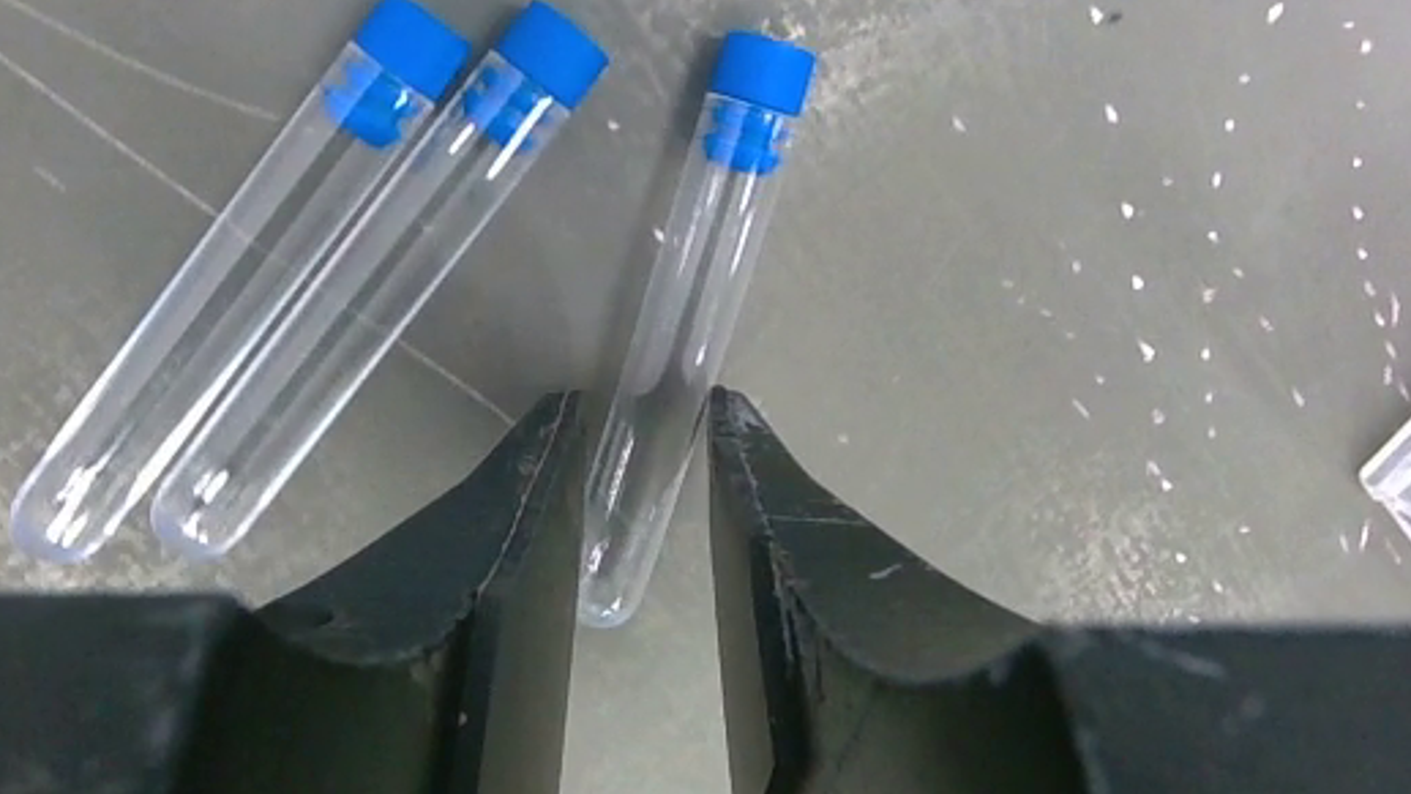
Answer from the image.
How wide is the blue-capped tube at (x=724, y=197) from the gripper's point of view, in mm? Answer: 13 mm.
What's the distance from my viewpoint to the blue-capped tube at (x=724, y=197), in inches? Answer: 6 in.
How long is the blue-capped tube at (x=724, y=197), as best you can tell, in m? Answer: 0.09 m.
